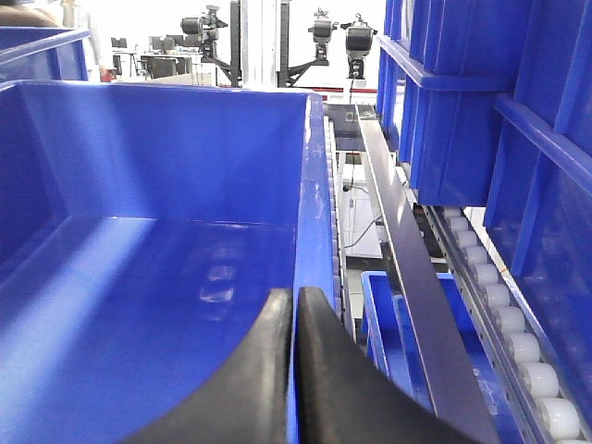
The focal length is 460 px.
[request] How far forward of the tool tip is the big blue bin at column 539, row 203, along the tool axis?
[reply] 31.5 cm
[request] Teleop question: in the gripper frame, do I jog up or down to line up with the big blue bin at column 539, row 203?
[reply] Down
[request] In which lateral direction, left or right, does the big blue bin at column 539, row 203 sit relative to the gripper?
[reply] Right
